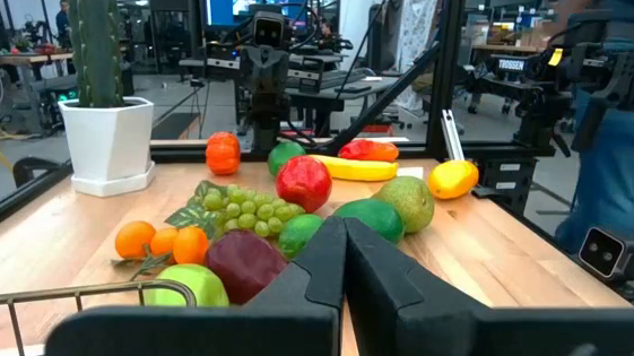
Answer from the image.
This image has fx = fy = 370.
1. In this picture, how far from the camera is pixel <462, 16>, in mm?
702 millimeters
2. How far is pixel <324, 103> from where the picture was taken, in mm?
1197 millimeters
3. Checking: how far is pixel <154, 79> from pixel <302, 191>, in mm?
5515 millimeters
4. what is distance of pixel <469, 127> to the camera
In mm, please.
4544 millimeters
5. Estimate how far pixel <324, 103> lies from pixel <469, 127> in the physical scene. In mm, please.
3845 millimeters
